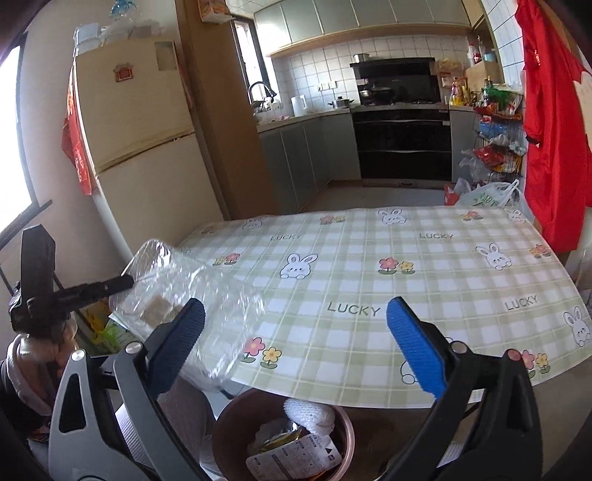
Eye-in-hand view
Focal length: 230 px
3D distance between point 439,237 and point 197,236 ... 80 cm
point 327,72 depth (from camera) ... 214 cm
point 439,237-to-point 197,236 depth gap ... 33 cm
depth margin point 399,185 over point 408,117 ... 41 cm
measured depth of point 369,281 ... 43 cm
